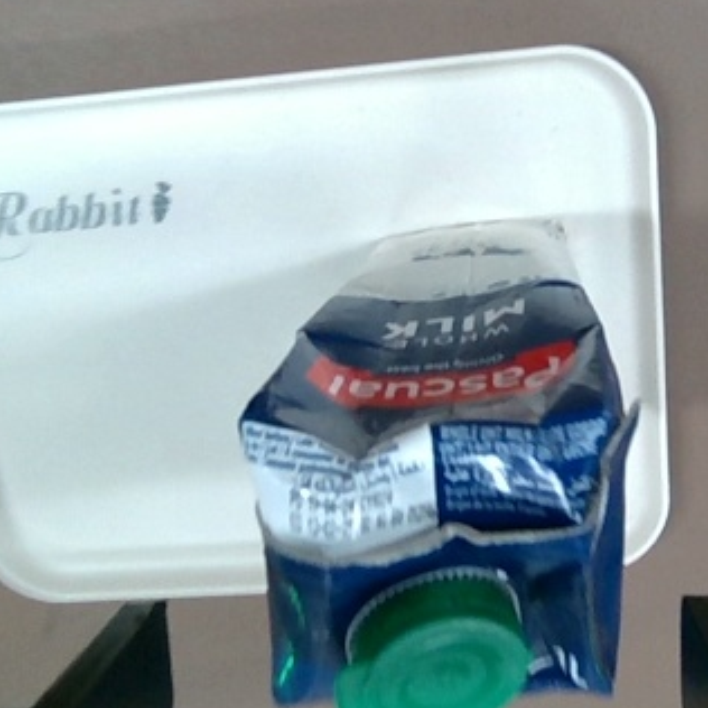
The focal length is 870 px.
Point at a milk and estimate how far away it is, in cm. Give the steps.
Pixel: (444, 429)
Edge pixels: (257, 504), (626, 457)
Size in the image = √((626 − 257)² + (504 − 457)²) = 372 px
True size ≈ 7.5 cm
Distance from the camera = focal length × true size / size in the image = 870 × 7.5 / 372 = 17.5 cm
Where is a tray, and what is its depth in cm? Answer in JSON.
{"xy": [97, 361], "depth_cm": 35.5}
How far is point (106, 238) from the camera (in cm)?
34.0
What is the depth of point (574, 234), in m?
0.329
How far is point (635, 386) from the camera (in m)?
0.346
